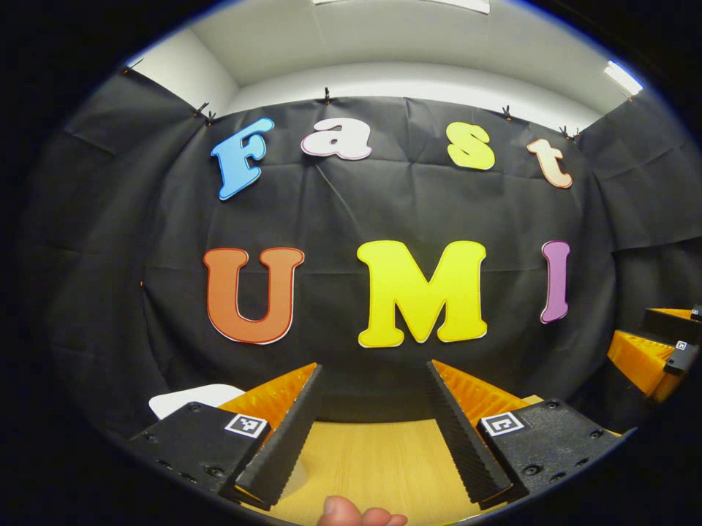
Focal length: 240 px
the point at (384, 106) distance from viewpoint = 68 centimetres
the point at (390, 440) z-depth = 46 centimetres
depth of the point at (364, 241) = 59 centimetres
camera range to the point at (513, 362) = 48 centimetres
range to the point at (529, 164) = 59 centimetres
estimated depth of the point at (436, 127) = 65 centimetres
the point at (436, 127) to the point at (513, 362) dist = 89 centimetres
